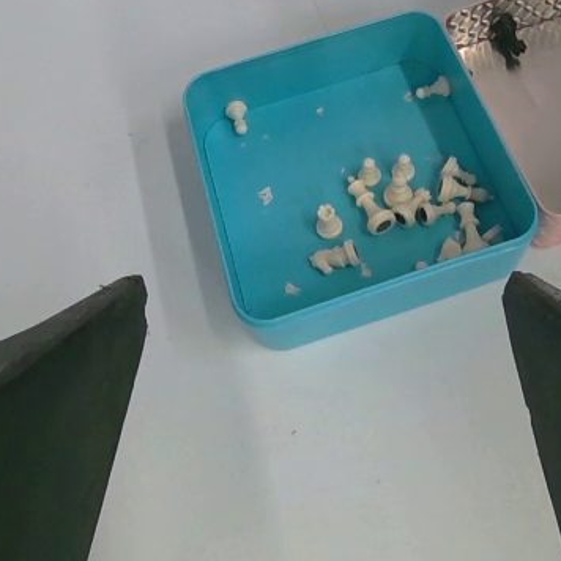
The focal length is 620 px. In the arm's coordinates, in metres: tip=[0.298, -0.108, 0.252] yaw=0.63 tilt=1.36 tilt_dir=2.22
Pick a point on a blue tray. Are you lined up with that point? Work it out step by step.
Blue tray: at (331, 101)
Going straight down, the gripper lands at: (369, 429)
Error right in the picture ≈ -0.021 m
Error up in the picture ≈ 0.234 m
Picture right, in the arm's axes = (cos(yaw), sin(yaw)) = (cos(0.63), sin(0.63)) = (0.808, 0.589)
Picture up, in the arm's axes = (-sin(yaw), cos(yaw)) = (-0.589, 0.808)
Move = error right × picture right + error up × picture up = -0.021 × (0.808, 0.589) + 0.234 × (-0.589, 0.808) = (-0.155, 0.177) m
Goal = tip + move = (0.298, -0.108) + (-0.155, 0.177) = (0.143, 0.069) m
Distance to move = √((-0.155)² + 0.177²) = 0.235 m
Lined up (within 0.02 m)? 0.235 ≥ 0.02, so no
